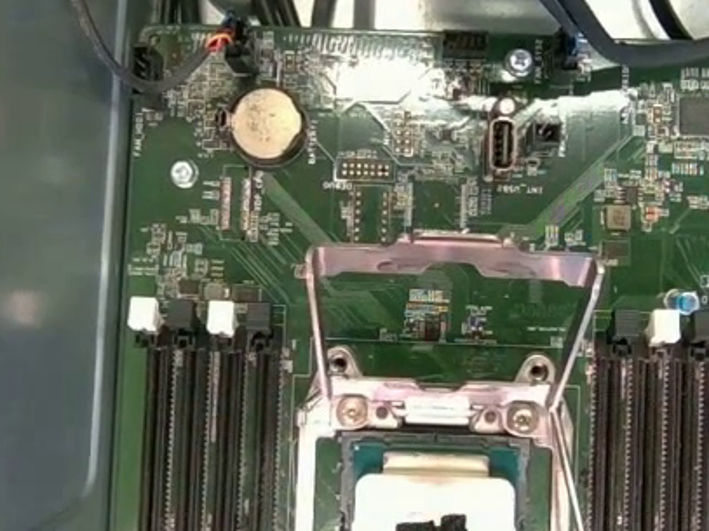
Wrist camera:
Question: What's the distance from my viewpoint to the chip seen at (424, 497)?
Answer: 18.0 centimetres

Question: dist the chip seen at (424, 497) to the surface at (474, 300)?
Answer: 5.5 centimetres

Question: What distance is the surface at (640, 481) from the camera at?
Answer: 18.4 centimetres

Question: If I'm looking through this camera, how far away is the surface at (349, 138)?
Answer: 19.8 centimetres

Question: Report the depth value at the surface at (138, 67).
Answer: 19.4 centimetres

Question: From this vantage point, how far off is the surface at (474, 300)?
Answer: 19.3 centimetres

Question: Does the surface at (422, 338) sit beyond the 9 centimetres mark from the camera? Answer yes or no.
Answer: Yes

